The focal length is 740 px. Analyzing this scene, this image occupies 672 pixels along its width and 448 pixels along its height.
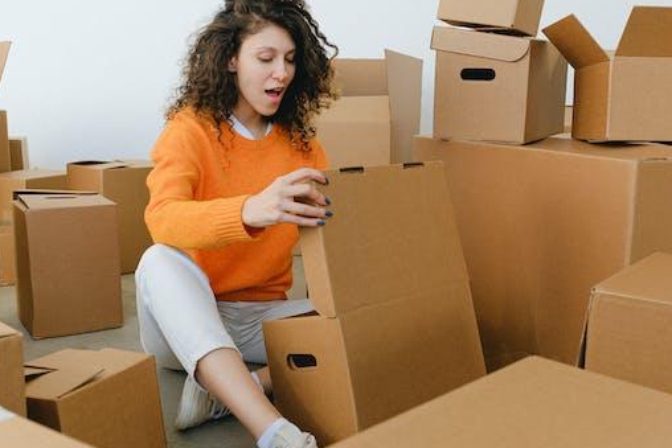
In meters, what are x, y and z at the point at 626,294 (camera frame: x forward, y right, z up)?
(0.84, 0.33, -0.08)

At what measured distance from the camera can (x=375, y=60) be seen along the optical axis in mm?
2299

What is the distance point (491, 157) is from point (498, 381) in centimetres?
79

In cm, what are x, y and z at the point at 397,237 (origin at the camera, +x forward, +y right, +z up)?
(107, 9, -2)

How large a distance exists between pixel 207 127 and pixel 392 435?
2.90ft

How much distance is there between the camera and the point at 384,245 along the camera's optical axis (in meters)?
1.05

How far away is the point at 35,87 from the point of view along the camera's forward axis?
9.79 ft

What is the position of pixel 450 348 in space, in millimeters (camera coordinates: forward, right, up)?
(1120, 174, -190)

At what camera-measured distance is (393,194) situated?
1.07 m

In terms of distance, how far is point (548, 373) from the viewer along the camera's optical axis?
66cm

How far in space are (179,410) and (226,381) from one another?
184 millimetres

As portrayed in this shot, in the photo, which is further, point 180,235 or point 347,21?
point 347,21

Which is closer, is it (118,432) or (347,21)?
(118,432)

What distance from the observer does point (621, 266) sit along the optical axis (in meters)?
1.14

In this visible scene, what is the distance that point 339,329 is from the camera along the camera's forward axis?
973mm

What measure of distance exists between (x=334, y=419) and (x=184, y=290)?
0.32m

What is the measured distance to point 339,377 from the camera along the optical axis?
39.4 inches

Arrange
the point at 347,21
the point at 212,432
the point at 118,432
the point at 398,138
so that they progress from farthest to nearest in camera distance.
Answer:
the point at 347,21
the point at 398,138
the point at 212,432
the point at 118,432

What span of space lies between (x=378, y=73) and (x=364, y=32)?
0.84ft

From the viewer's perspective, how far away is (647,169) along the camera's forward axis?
110 cm

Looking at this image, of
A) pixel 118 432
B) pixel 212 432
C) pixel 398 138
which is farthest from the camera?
pixel 398 138

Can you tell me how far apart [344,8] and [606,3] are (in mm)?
849

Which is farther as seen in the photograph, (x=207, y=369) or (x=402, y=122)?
(x=402, y=122)
